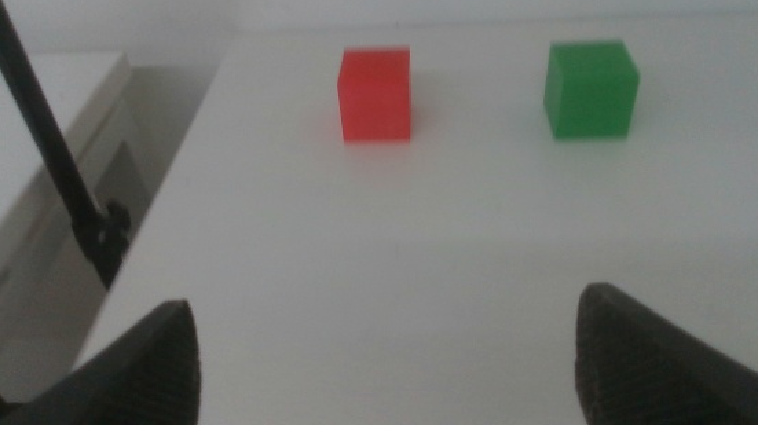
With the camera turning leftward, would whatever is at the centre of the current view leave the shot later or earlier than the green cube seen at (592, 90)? later
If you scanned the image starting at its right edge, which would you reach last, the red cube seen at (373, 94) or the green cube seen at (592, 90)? the red cube
